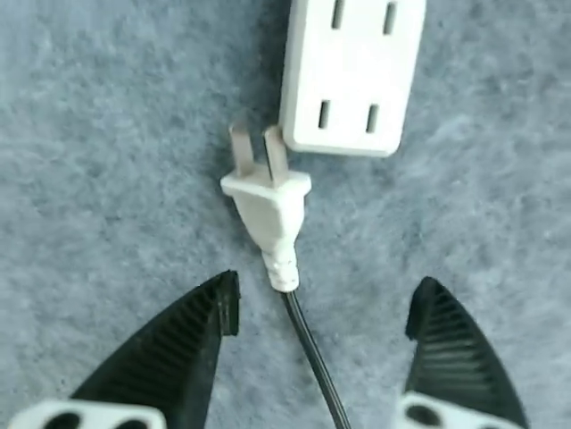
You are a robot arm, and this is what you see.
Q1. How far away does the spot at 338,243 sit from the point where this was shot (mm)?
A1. 142 mm

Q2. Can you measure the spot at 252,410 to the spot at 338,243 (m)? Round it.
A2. 0.08 m

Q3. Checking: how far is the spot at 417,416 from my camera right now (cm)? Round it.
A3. 8 cm

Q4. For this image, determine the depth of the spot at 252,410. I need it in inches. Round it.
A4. 6 in

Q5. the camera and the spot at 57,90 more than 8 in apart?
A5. no

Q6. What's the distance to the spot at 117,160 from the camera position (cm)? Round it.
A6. 13 cm

